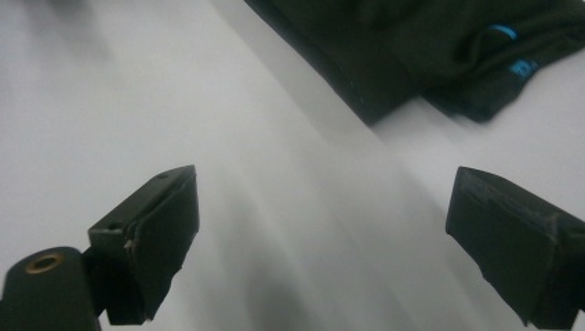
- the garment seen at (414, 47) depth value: 16.7 cm
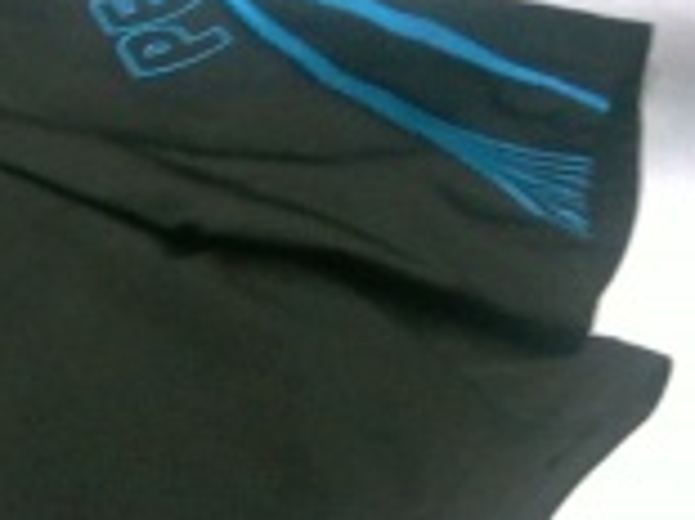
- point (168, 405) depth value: 23.9 cm
